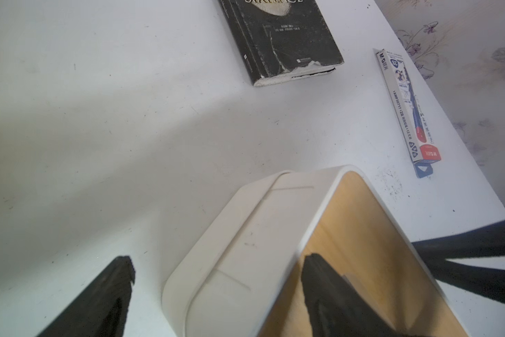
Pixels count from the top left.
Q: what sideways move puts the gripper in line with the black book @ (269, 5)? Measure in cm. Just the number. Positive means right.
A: 6.4
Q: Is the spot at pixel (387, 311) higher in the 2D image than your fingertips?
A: no
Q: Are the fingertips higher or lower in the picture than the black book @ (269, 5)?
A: lower
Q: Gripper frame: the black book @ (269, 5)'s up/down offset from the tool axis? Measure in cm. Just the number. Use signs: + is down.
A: -9.2
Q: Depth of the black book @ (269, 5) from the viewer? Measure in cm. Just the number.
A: 29.7
